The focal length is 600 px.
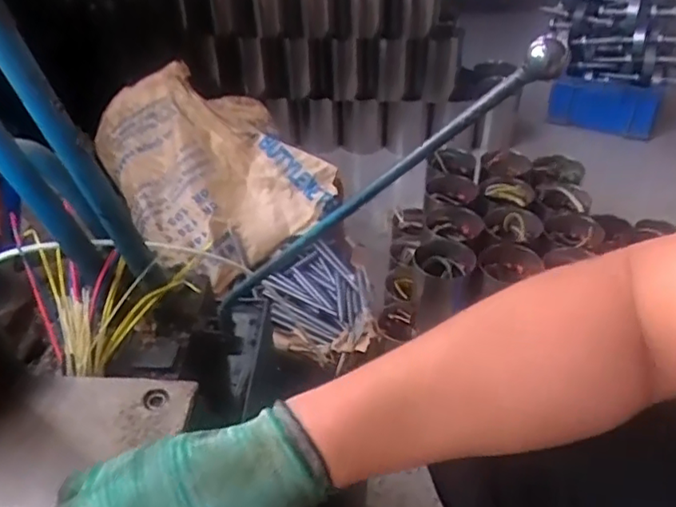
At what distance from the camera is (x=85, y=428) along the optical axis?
0.458 m

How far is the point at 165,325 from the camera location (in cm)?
65.5

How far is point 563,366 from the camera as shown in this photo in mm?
354

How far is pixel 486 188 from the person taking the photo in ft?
3.394

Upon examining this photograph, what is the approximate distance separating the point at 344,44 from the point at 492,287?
0.944 meters

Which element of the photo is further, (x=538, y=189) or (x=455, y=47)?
(x=455, y=47)

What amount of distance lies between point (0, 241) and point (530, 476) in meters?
0.605

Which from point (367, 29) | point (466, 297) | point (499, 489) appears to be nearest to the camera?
point (499, 489)

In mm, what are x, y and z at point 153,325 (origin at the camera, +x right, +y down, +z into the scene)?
(-202, 79, 653)

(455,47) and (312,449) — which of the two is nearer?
(312,449)

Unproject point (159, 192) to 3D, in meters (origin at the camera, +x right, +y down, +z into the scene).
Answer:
(-0.312, -0.107, 1.043)

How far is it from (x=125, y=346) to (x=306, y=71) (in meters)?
1.122

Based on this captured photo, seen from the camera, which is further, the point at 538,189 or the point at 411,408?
the point at 538,189

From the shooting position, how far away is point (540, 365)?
0.355 meters

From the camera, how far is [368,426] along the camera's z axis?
1.088 feet

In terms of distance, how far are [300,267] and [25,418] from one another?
0.676 meters

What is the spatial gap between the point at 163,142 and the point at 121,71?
0.294 meters

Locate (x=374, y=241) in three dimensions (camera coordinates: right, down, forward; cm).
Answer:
(8.7, -2.8, 142.3)

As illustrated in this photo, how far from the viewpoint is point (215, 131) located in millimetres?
1074

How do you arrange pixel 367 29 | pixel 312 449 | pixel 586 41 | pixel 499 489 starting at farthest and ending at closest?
pixel 586 41 → pixel 367 29 → pixel 499 489 → pixel 312 449

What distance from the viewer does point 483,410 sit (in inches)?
13.84

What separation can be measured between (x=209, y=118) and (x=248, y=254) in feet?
0.832

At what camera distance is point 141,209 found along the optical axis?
103.6cm
